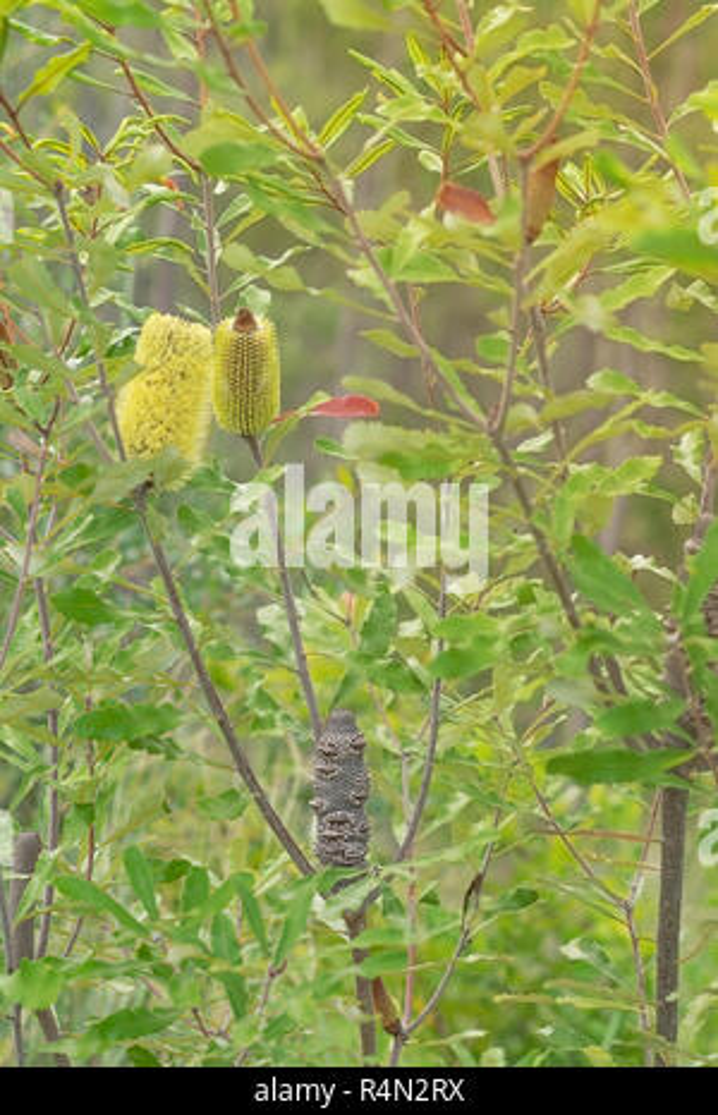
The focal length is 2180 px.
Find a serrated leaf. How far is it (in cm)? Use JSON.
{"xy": [53, 72], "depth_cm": 133.4}
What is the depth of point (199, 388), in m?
1.493
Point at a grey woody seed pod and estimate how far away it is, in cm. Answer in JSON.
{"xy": [341, 793], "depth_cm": 151.8}
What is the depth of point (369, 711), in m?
1.698
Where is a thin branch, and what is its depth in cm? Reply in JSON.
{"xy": [216, 699], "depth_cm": 152.3}
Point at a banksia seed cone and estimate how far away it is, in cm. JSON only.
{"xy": [168, 391], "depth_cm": 148.1}
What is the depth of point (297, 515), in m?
1.487
